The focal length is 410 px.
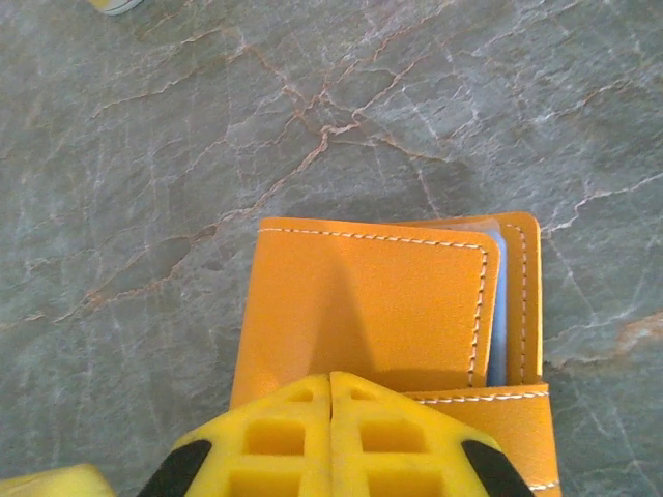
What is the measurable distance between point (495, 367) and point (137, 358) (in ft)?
0.36

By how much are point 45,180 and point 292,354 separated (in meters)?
0.15

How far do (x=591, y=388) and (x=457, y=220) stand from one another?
4.4 cm

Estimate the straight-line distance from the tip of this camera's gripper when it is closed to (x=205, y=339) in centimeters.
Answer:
5.0

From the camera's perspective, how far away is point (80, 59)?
19.0 cm

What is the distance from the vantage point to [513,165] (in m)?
0.10

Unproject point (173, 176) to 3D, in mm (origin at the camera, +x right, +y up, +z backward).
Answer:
(-58, 25, -145)

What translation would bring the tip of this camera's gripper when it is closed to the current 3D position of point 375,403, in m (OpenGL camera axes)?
(0.007, 0.005, 0.017)

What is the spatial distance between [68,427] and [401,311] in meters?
0.13

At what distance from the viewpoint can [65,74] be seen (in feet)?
0.63

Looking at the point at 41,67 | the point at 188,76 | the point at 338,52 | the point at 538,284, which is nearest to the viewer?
the point at 538,284

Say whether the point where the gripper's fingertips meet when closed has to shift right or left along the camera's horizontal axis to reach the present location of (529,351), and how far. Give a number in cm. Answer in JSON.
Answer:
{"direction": "right", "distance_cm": 3.9}

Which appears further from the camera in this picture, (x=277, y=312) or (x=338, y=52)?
(x=338, y=52)

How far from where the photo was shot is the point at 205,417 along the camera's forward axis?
11.7 centimetres

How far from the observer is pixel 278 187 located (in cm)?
12.5

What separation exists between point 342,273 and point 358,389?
26 mm

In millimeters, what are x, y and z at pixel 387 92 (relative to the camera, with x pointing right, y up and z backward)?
(15, 44, -117)

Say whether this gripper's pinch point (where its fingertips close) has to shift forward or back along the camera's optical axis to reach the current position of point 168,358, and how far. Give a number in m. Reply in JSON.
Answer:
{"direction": "forward", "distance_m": 0.034}

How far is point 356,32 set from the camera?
12.6 centimetres

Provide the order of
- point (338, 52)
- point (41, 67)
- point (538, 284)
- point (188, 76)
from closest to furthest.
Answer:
point (538, 284), point (338, 52), point (188, 76), point (41, 67)

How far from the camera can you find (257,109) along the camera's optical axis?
5.35 inches

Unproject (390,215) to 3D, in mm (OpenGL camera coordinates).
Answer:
(14, 8, -108)

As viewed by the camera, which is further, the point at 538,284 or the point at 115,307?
the point at 115,307

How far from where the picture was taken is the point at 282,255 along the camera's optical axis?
0.334 feet

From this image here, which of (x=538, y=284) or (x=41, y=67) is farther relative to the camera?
(x=41, y=67)

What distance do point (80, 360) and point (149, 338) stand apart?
34mm

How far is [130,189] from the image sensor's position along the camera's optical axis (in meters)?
0.15
